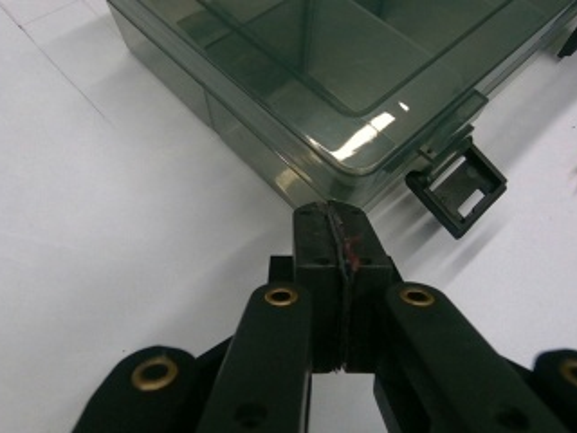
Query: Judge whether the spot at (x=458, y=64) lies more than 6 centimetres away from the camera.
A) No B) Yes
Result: B
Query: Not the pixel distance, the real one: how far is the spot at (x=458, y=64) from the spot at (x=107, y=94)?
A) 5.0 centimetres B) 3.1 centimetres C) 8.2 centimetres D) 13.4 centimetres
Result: D
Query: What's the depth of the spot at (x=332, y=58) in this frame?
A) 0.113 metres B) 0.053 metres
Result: A
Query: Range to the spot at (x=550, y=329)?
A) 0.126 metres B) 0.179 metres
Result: A
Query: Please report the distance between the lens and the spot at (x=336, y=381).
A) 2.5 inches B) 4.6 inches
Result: B
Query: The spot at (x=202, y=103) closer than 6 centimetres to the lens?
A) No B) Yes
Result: A
